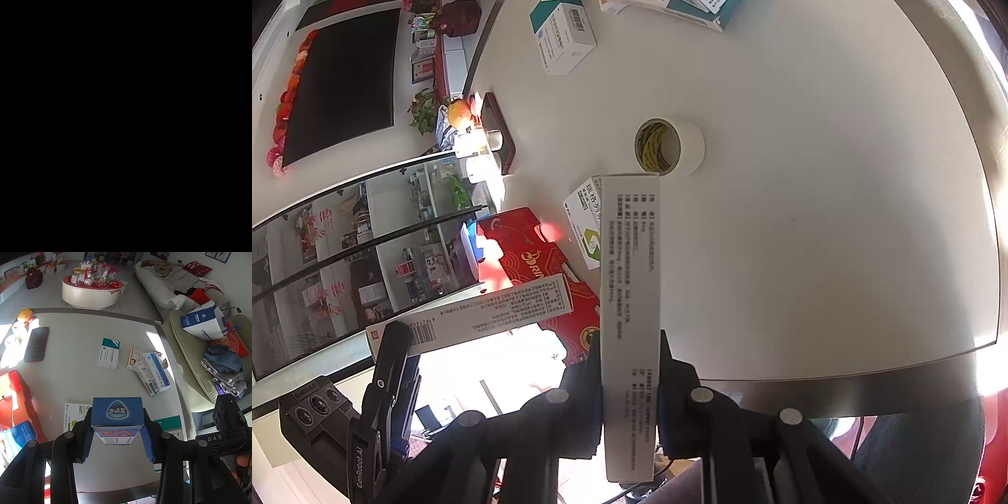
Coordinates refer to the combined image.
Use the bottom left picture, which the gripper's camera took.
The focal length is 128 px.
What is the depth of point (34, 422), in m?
0.189
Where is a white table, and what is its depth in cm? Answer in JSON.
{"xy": [77, 350], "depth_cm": 34.6}
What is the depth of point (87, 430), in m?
0.083
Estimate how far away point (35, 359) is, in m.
0.295
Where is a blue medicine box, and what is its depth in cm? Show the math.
Location: (117, 415)
Opposite edges: (90, 421), (143, 420)
Size in pixels = √((143 - 90)² + (421 - 420)²) = 53 px
Physical size ≈ 3.9 cm
Depth = focal length · physical size / size in pixels = 128 · 3.9 / 53 = 9.4 cm
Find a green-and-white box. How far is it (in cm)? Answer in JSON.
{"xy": [75, 413], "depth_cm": 26.4}
